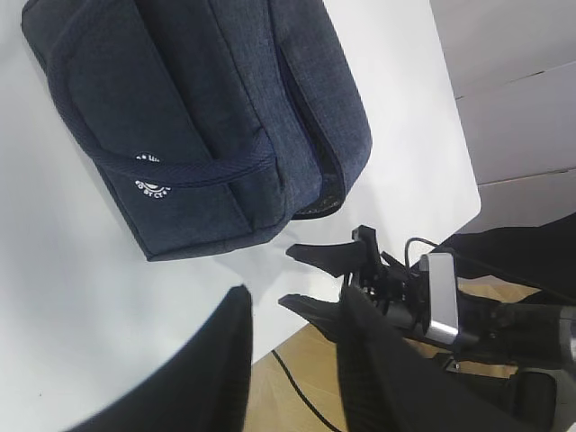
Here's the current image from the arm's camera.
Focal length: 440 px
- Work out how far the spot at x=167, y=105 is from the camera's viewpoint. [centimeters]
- 31.2 cm
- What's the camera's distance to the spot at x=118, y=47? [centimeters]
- 30.1 cm
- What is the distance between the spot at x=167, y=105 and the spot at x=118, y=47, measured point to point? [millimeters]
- 49 mm
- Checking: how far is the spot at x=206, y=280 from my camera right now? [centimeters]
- 46.6 cm
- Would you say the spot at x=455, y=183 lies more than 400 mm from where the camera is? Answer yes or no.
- yes
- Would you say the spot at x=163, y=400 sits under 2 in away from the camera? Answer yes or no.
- no
